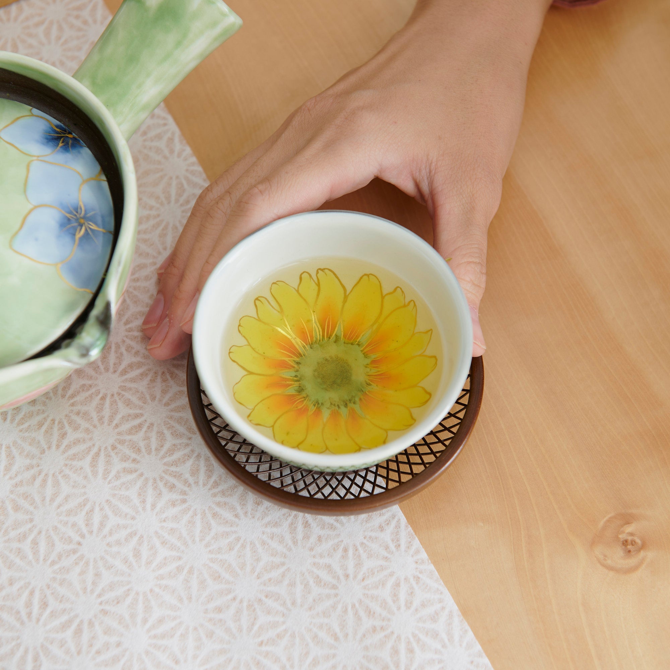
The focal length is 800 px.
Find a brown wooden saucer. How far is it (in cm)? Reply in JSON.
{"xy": [337, 483], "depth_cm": 28.6}
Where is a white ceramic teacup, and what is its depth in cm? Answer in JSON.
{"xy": [331, 244], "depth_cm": 28.4}
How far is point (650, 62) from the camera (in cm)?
36.4
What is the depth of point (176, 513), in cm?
29.8
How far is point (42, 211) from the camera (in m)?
0.233
